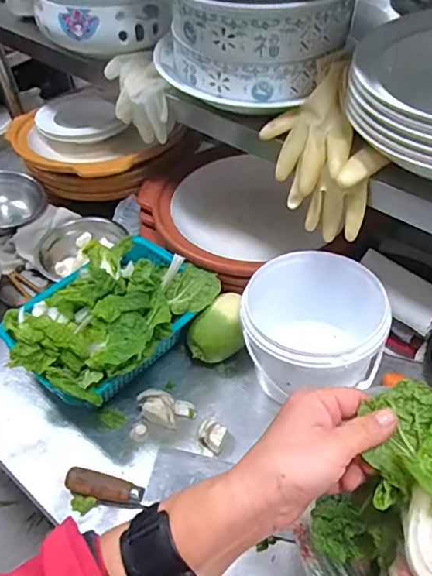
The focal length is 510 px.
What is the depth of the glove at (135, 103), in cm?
85.6
